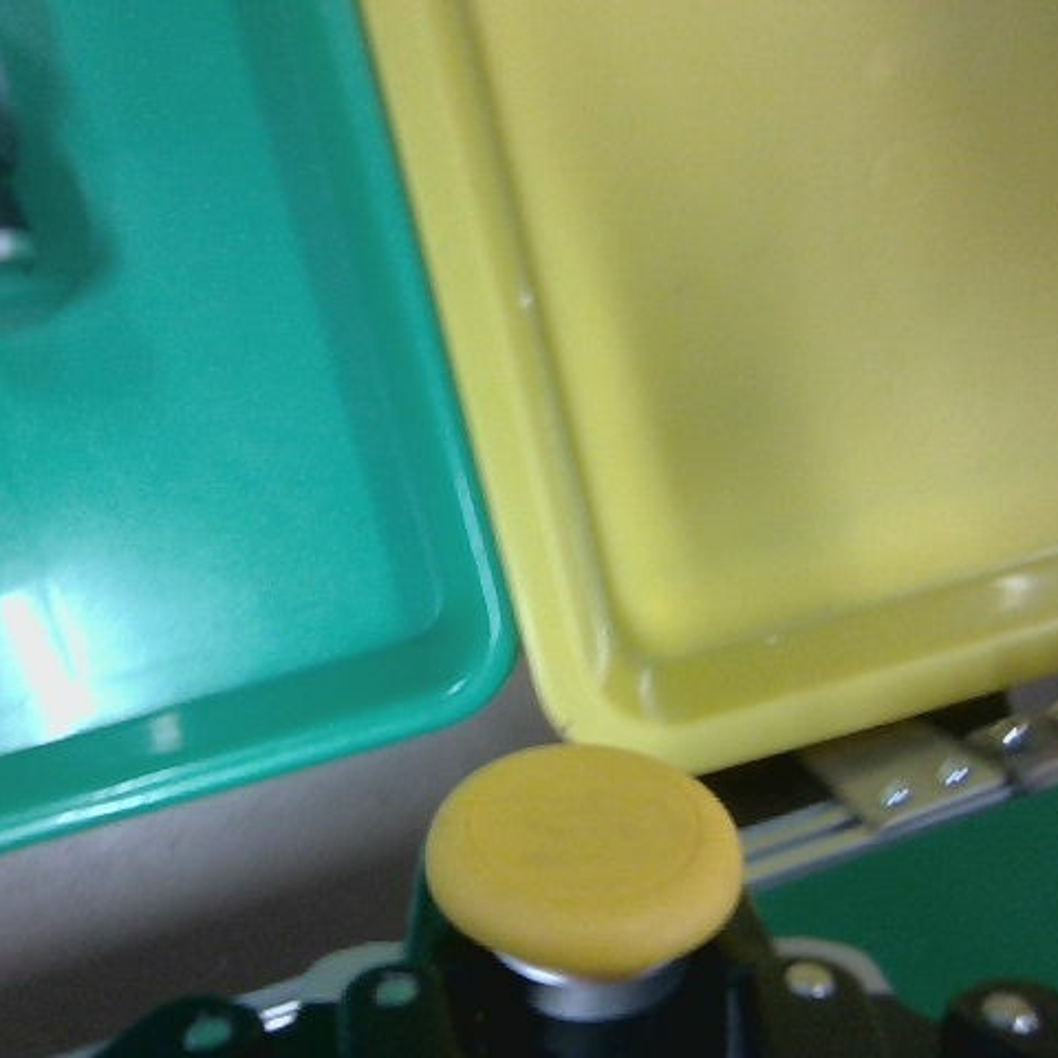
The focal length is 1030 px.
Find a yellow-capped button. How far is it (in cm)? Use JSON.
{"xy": [587, 860], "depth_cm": 12.2}
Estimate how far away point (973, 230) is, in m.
0.29
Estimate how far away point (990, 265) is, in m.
0.29
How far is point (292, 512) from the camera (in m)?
0.29
